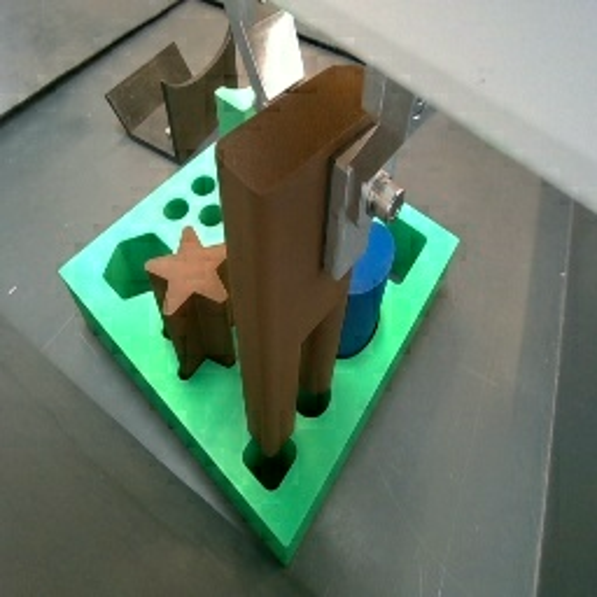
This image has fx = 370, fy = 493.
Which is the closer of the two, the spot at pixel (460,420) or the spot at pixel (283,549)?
the spot at pixel (283,549)

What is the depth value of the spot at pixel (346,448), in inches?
9.2 inches

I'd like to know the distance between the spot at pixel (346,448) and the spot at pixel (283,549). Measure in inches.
2.4 inches

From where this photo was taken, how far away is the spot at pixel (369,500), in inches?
10.0 inches

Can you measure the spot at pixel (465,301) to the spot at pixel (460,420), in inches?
3.7 inches

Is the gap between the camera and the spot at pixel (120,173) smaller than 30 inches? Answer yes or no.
yes

